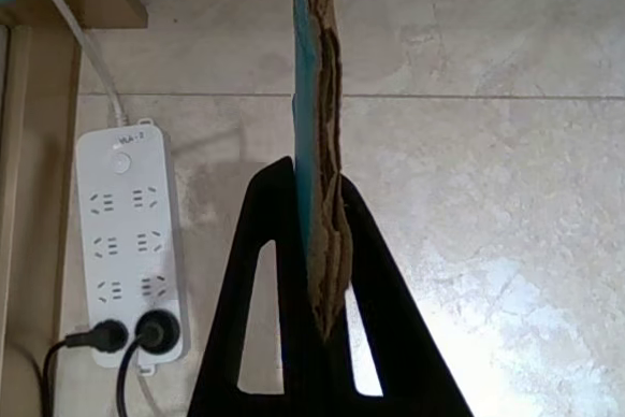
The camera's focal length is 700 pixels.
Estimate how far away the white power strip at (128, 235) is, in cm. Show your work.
Real size ≈ 22.3 cm
Edge pixels: (119, 127), (141, 367)
Size in pixels = √((141 - 119)² + (367 - 127)²) = 241 px
Depth = focal length · real size / size in pixels = 700 · 22.3 / 241 = 64.8 cm
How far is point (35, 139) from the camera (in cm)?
62.2
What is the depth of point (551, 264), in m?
0.625
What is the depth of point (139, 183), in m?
0.652
